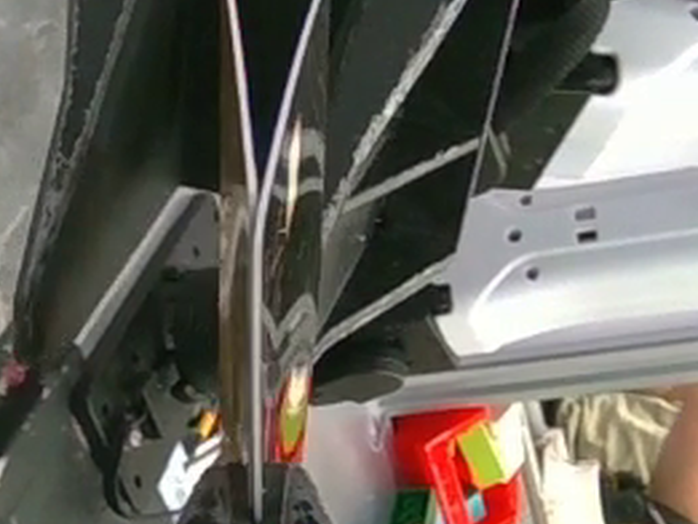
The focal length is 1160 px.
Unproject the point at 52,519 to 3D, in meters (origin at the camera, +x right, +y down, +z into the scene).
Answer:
(-0.119, 0.103, 0.452)

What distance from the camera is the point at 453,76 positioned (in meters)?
0.213

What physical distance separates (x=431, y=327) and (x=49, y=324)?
0.332 m

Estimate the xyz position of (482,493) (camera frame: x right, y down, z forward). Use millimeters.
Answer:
(112, 196, 978)

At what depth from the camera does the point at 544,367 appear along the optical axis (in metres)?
0.909

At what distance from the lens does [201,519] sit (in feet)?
0.381

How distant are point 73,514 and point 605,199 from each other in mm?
254

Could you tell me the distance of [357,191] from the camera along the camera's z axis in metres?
0.193

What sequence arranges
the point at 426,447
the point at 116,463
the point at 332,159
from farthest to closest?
the point at 426,447
the point at 116,463
the point at 332,159

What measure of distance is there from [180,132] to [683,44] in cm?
19.1

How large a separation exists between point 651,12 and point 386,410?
612 mm

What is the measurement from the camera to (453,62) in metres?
0.212

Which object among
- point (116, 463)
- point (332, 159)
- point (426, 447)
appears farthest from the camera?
point (426, 447)

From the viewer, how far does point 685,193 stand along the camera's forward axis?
1.558 feet

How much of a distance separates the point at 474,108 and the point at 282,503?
111 mm

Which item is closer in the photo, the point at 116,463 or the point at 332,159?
the point at 332,159

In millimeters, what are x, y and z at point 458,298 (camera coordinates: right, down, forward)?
(45, 16, 492)

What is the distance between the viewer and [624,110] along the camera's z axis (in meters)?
0.357

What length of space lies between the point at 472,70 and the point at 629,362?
71.1 cm

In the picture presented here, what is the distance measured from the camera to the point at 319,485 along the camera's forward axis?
0.759 meters

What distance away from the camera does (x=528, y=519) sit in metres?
1.415
